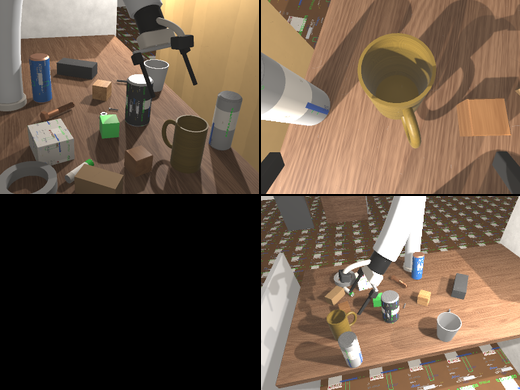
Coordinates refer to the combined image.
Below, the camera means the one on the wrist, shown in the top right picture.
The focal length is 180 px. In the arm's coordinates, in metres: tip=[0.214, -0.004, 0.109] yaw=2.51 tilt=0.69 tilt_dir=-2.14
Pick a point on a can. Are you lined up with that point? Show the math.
Can: at (265, 88)
Where the gripper would land if lowered straight down: (394, 145)
Gap right in the picture: about -0.090 m
Gap up in the picture: about 0.045 m
Picture right, in the arm's axes = (cos(yaw), sin(yaw)) = (cos(2.51), sin(2.51)) = (-0.807, 0.590)
Picture up, in the arm's axes = (-sin(yaw), cos(yaw)) = (-0.590, -0.807)
Move = gap right * picture right + gap up * picture up = -0.090 * (-0.807, 0.590) + 0.045 * (-0.590, -0.807) = (0.046, -0.089) m
Goal = tip + move = (0.214, -0.004) + (0.046, -0.089) = (0.260, -0.093) m
Length of the move = sqrt(0.046^2 + (-0.089)^2) = 0.100 m
Lined up (within 0.02 m)? 0.100 >= 0.02, so no
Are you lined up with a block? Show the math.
Block: at (483, 117)
Where the gripper would land if lowered straight down: (394, 145)
Gap right in the picture: about 0.099 m
Gap up in the picture: about 0.030 m
Picture right, in the arm's axes = (cos(yaw), sin(yaw)) = (cos(2.51), sin(2.51)) = (-0.807, 0.590)
Picture up, in the arm's axes = (-sin(yaw), cos(yaw)) = (-0.590, -0.807)
Move = gap right * picture right + gap up * picture up = 0.099 * (-0.807, 0.590) + 0.030 * (-0.590, -0.807) = (-0.098, 0.034) m
Goal = tip + move = (0.214, -0.004) + (-0.098, 0.034) = (0.116, 0.030) m
Length of the move = sqrt((-0.098)^2 + 0.034^2) = 0.104 m
Lined up (within 0.02 m)? 0.104 >= 0.02, so no
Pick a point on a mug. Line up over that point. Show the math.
Mug: at (397, 78)
Where the gripper would land if lowered straight down: (394, 145)
Gap right in the picture: about 0.006 m
Gap up in the picture: about 0.091 m
Picture right, in the arm's axes = (cos(yaw), sin(yaw)) = (cos(2.51), sin(2.51)) = (-0.807, 0.590)
Picture up, in the arm's axes = (-sin(yaw), cos(yaw)) = (-0.590, -0.807)
Move = gap right * picture right + gap up * picture up = 0.006 * (-0.807, 0.590) + 0.091 * (-0.590, -0.807) = (-0.059, -0.070) m
Goal = tip + move = (0.214, -0.004) + (-0.059, -0.070) = (0.155, -0.074) m
Length of the move = sqrt((-0.059)^2 + (-0.070)^2) = 0.092 m
Already lined up (within 0.02 m)? 0.092 >= 0.02, so no
